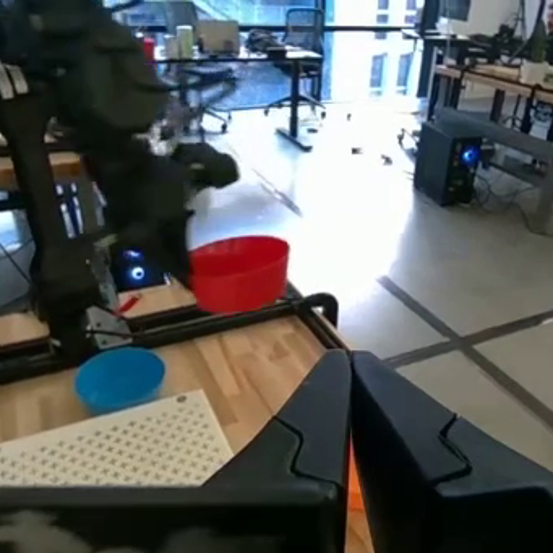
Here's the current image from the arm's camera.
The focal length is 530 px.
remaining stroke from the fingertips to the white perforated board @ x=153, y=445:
31.1 centimeters
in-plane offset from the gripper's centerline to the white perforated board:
15.8 centimeters to the left, 25.1 centimeters down
